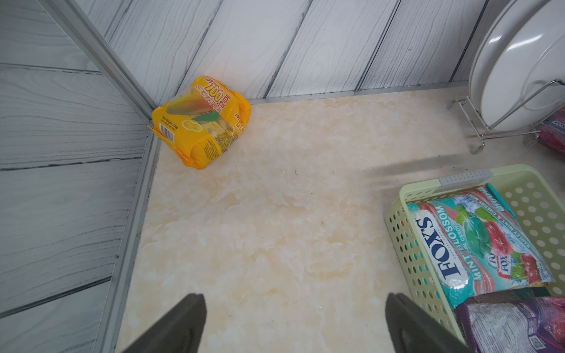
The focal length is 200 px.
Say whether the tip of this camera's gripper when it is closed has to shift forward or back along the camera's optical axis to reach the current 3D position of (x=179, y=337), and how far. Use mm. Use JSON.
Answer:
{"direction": "back", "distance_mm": 22}

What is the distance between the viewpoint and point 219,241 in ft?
1.102

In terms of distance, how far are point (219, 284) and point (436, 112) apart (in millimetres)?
547

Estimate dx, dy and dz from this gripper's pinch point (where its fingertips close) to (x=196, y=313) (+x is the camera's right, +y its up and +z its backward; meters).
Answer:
(-0.040, -0.001, 0.010)

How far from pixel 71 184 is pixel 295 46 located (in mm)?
445

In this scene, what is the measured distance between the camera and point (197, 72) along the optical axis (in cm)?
42.5

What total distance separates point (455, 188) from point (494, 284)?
0.403 feet

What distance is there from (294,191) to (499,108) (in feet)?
1.241

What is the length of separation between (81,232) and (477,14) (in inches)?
30.58

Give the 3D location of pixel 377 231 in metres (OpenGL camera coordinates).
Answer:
(0.151, -0.071, -0.338)

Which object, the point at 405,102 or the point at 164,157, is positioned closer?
the point at 164,157

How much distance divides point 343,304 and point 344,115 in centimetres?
35.1

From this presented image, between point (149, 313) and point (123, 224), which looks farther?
point (123, 224)

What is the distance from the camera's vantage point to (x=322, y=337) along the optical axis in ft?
0.914

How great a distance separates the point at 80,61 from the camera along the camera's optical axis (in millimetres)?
343

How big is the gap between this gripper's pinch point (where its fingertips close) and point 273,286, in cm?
23.2

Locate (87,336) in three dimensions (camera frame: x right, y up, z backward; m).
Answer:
(-0.314, -0.215, -0.304)

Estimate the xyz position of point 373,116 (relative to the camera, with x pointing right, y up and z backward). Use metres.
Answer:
(0.188, 0.148, -0.441)

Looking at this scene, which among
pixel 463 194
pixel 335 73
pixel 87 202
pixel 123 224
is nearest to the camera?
pixel 463 194

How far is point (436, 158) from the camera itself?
0.394 meters

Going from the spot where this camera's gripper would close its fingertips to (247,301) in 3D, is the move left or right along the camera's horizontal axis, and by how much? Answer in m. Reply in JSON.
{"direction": "left", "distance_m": 0.064}

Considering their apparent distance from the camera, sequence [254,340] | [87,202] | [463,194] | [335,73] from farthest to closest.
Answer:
[335,73]
[87,202]
[463,194]
[254,340]

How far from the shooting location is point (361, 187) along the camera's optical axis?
372mm

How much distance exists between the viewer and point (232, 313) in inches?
11.53

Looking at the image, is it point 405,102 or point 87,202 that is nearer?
point 87,202

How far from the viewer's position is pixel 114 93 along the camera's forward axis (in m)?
0.405

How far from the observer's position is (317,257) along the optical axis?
1.058 ft
